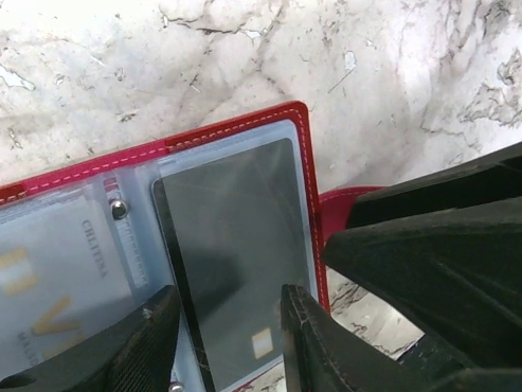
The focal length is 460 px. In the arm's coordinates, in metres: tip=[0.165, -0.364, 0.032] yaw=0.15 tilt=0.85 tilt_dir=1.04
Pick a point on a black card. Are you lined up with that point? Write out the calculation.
Black card: at (238, 243)
Spot straight below the gripper: (212, 285)
Gap right in the picture ≈ 0.011 m
Gap up in the picture ≈ 0.013 m
Picture right, in the arm's axes = (cos(yaw), sin(yaw)) = (cos(0.15), sin(0.15)) = (0.989, 0.149)
Picture up, in the arm's axes = (-sin(yaw), cos(yaw)) = (-0.149, 0.989)
Move = gap right × picture right + gap up × picture up = 0.011 × (0.989, 0.149) + 0.013 × (-0.149, 0.989) = (0.009, 0.014) m
Target = tip + move = (0.165, -0.364) + (0.009, 0.014) = (0.174, -0.350) m
Length of the move = √(0.009² + 0.014²) = 0.017 m
Lined up (within 0.02 m)? 0.017 < 0.02, so yes
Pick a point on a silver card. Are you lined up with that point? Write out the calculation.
Silver card: at (0, 296)
Spot straight below the gripper: (212, 285)
Gap right in the picture ≈ -0.064 m
Gap up in the picture ≈ 0.011 m (measured parallel to the ground, though from here the point appears below the landing spot)
Picture right, in the arm's axes = (cos(yaw), sin(yaw)) = (cos(0.15), sin(0.15)) = (0.989, 0.149)
Picture up, in the arm's axes = (-sin(yaw), cos(yaw)) = (-0.149, 0.989)
Move = gap right × picture right + gap up × picture up = -0.064 × (0.989, 0.149) + 0.011 × (-0.149, 0.989) = (-0.065, 0.001) m
Target = tip + move = (0.165, -0.364) + (-0.065, 0.001) = (0.100, -0.363) m
Length of the move = √((-0.065)² + 0.001²) = 0.065 m
Lined up (within 0.02 m)? 0.065 ≥ 0.02, so no
